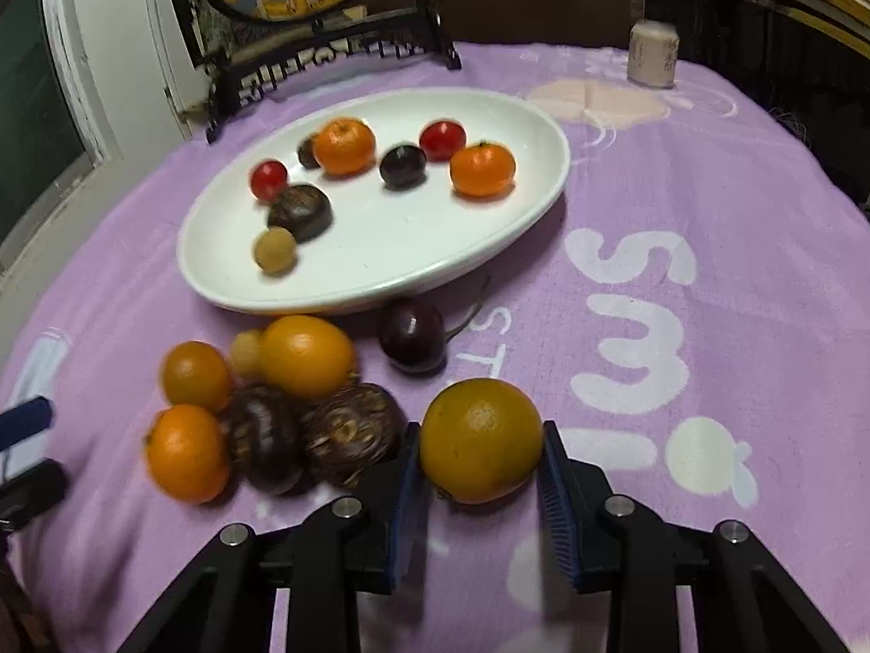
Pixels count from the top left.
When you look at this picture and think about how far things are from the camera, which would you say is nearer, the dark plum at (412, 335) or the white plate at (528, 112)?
The dark plum.
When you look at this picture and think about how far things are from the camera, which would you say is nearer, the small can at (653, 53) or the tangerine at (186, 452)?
The tangerine.
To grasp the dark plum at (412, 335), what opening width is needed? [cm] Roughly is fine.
3 centimeters.
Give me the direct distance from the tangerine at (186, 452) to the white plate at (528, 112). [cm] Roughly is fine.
28 centimeters.
